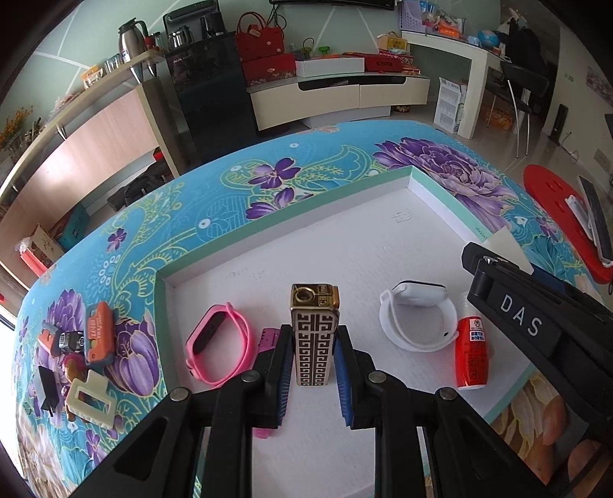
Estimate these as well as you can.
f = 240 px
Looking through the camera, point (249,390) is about 7.0 cm away.
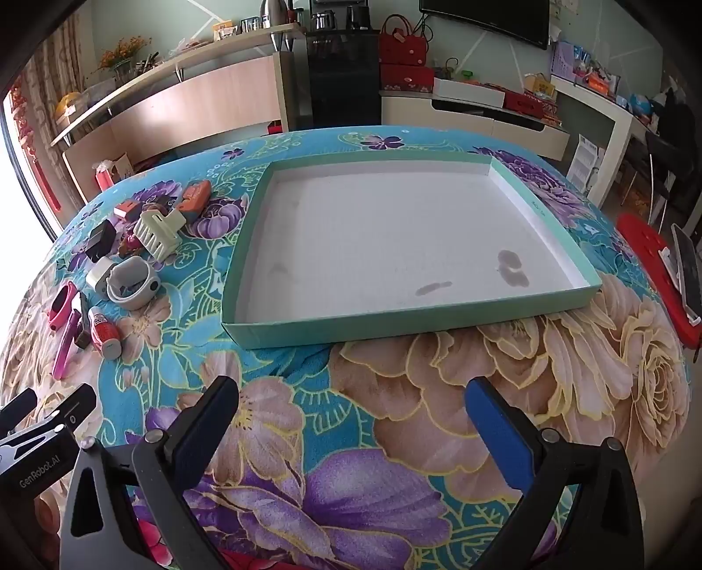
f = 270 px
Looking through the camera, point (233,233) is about 24.9 cm away.
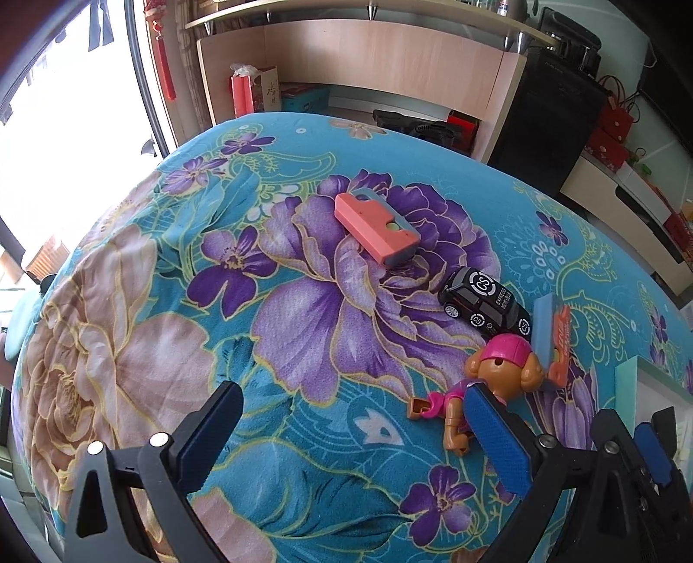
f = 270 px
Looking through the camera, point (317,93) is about 111.7 cm away.
